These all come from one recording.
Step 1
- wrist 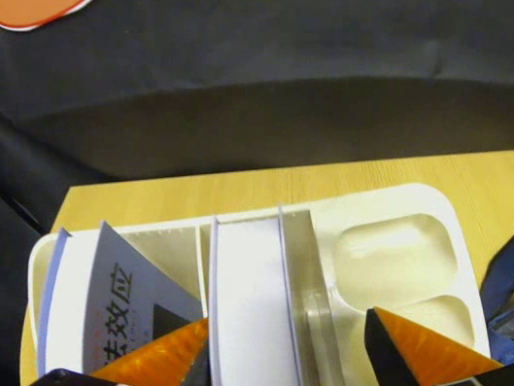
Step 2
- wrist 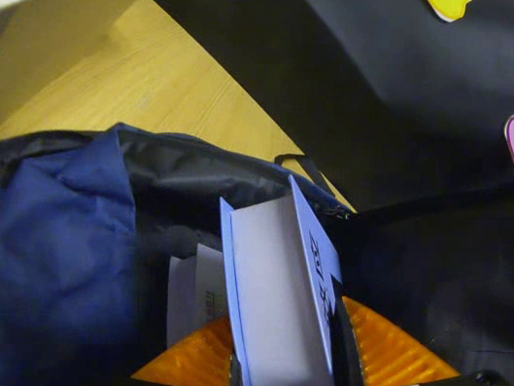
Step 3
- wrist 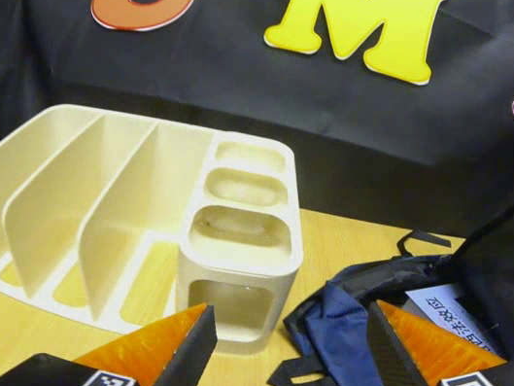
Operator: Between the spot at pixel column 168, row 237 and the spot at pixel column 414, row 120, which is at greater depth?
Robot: the spot at pixel column 414, row 120
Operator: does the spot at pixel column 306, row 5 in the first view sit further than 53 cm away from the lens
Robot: no
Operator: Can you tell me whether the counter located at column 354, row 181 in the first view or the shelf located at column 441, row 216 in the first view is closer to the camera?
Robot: the shelf
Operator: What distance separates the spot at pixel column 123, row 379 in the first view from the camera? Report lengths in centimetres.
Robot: ~8 cm
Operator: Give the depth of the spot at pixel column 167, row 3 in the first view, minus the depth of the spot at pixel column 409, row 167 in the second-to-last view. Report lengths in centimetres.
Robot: -23 cm
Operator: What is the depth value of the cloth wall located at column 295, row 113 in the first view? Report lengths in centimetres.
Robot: ~37 cm
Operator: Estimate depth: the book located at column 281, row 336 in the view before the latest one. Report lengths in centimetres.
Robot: ~11 cm
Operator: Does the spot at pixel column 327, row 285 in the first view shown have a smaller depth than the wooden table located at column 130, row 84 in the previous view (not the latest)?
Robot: yes
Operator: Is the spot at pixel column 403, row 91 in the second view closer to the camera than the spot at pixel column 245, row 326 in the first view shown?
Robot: no
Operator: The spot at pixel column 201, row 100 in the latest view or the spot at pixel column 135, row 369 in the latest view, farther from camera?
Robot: the spot at pixel column 201, row 100 in the latest view
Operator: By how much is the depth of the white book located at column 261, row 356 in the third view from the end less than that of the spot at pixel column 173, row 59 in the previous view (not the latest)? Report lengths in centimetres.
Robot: 27 cm
